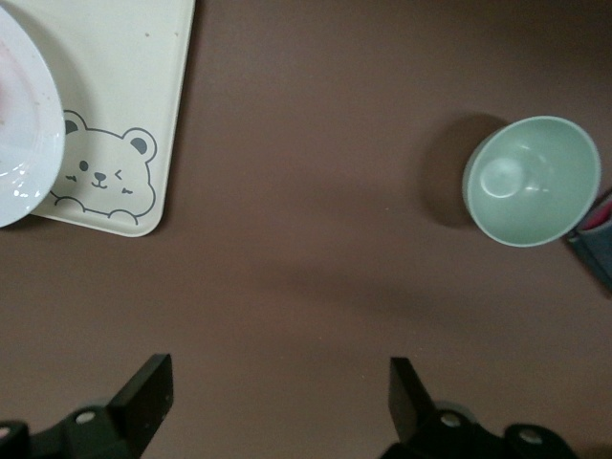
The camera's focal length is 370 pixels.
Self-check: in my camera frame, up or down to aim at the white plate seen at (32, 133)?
up
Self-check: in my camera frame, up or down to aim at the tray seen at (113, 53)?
up
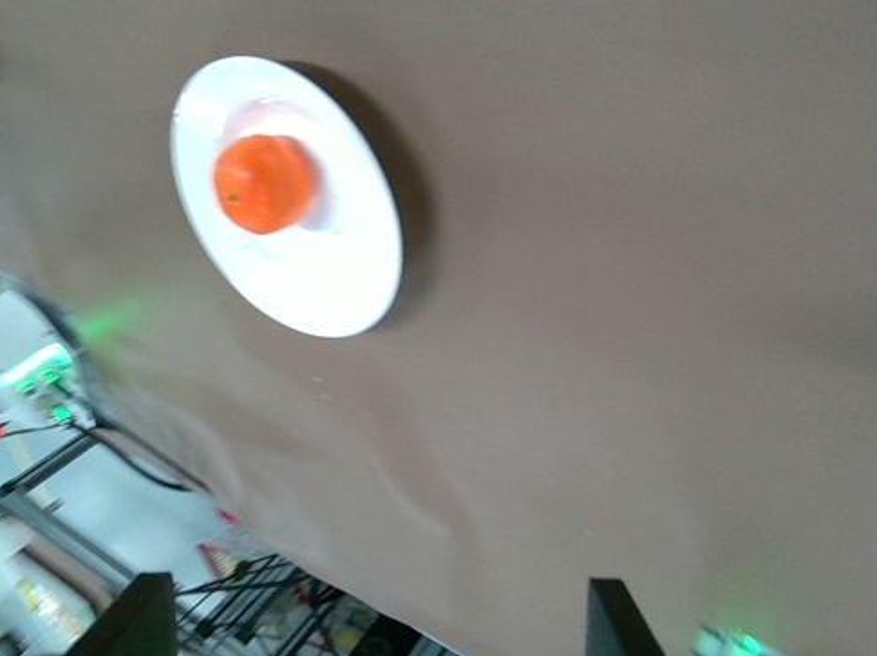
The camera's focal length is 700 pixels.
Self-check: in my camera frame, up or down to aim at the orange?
up
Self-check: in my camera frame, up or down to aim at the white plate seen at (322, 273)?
up
